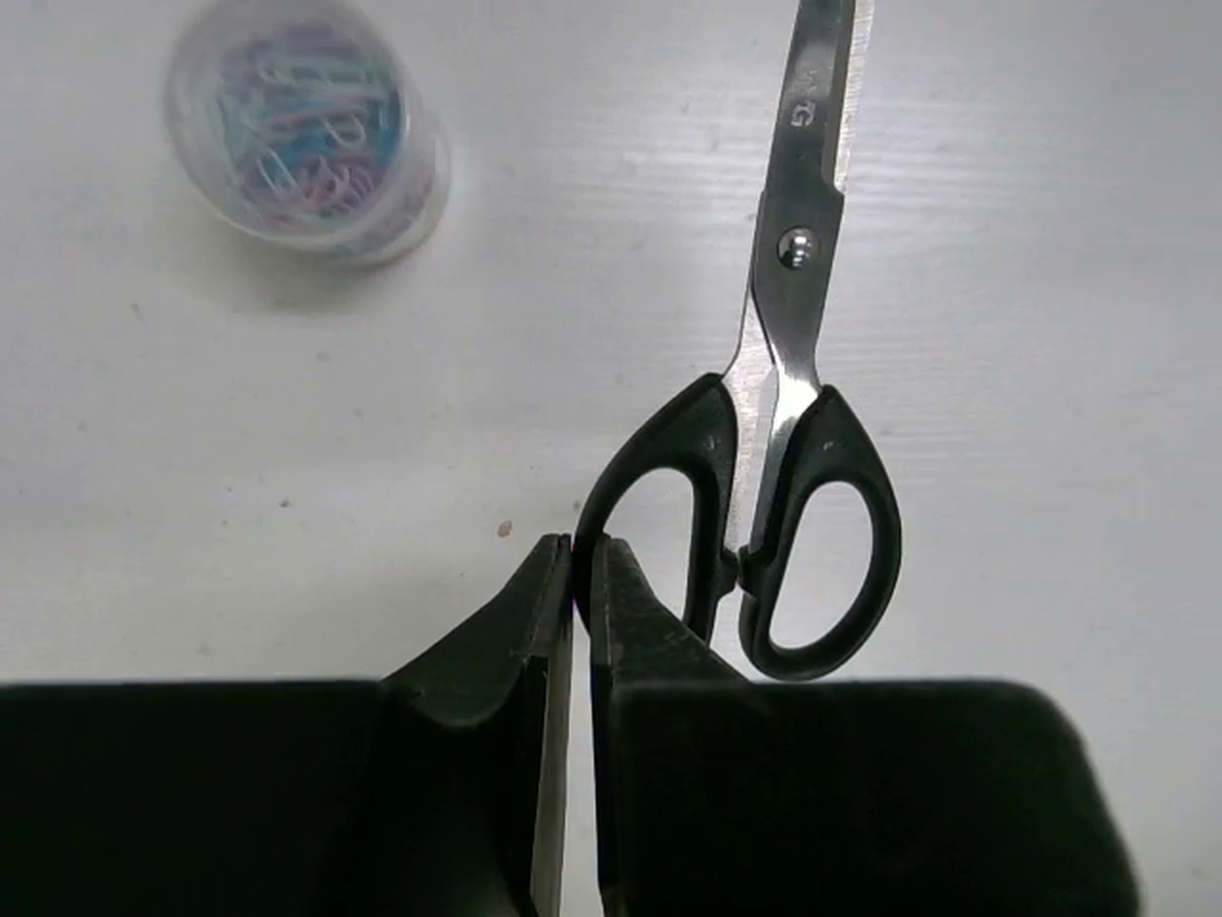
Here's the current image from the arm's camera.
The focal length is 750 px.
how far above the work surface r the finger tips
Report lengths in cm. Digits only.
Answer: 9.5
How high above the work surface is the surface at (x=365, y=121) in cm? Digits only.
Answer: 4.4
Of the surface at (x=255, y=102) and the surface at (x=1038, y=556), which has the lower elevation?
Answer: surface at (x=1038, y=556)
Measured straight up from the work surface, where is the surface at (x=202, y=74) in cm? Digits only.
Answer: 4.6
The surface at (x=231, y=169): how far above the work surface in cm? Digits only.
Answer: 4.4
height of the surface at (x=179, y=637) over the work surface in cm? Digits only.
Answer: 0.0
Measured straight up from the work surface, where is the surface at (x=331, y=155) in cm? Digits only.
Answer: 4.2
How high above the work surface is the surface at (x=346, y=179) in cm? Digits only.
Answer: 4.3
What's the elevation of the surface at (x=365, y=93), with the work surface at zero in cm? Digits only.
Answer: 4.4
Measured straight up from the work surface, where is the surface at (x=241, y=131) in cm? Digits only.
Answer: 4.3
